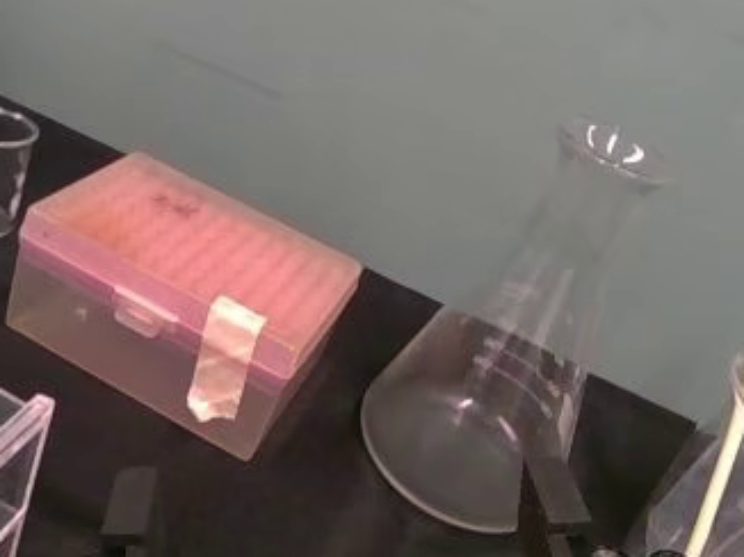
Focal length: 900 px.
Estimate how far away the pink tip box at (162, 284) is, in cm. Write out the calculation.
Actual size ≈ 11.9 cm
Edges: (28, 210), (310, 366)
Apparent size = √((310 - 28)² + (366 - 210)²) = 322 px
Distance = focal length · actual size / apparent size = 900 · 11.9 / 322 = 33.3 cm
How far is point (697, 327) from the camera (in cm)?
70.7
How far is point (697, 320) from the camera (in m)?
0.705
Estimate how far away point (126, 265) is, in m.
0.329
